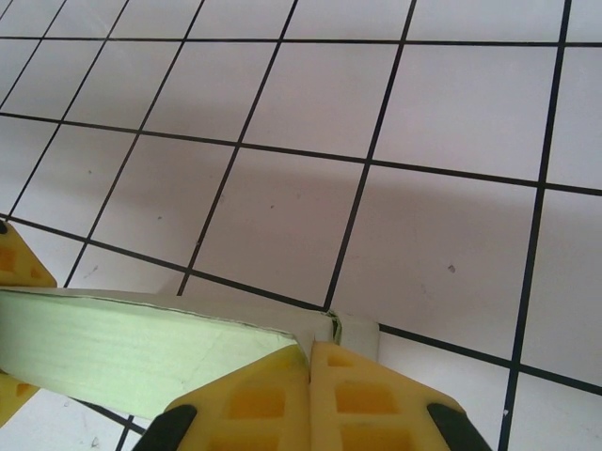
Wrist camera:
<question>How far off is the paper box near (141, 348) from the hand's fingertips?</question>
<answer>The paper box near (141, 348) is 6.1 cm away.</answer>
